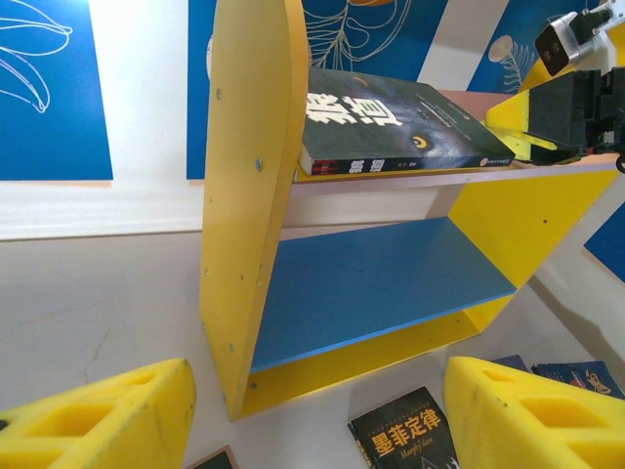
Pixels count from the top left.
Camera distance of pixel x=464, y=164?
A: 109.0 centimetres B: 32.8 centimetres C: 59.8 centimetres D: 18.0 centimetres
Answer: B: 32.8 centimetres
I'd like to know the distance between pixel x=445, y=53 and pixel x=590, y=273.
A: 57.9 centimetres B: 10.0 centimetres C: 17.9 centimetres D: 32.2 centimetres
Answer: A: 57.9 centimetres
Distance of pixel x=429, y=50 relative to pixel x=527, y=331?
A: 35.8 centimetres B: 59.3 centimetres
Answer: B: 59.3 centimetres
